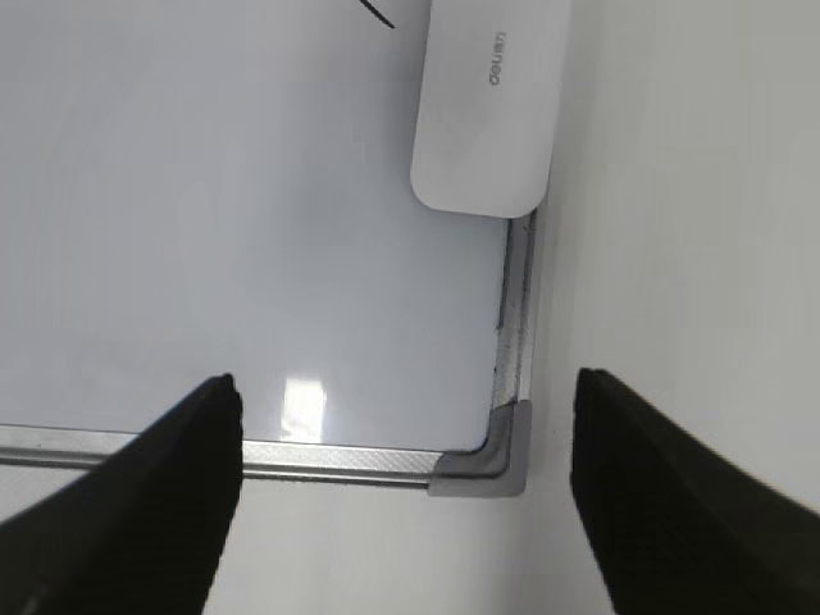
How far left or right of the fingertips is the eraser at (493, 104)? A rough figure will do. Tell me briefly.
From here, 4 cm right.
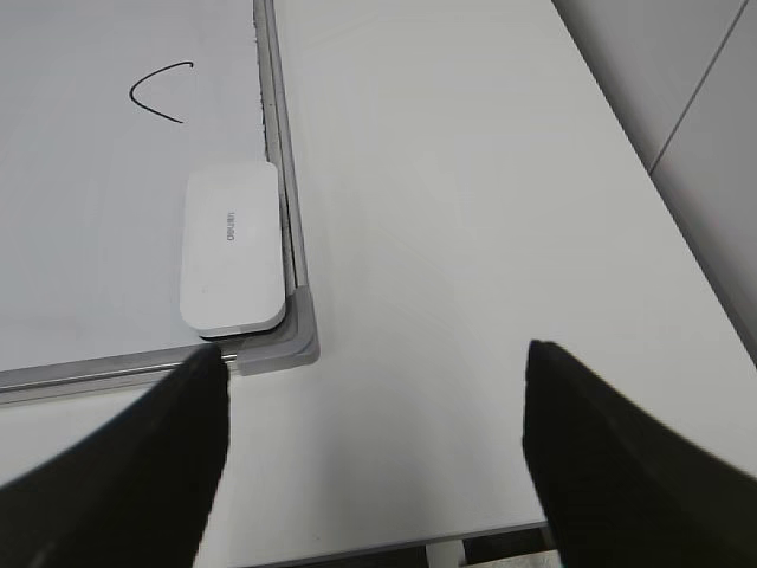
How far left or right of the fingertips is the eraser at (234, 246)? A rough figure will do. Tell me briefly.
From here, 8 cm left.
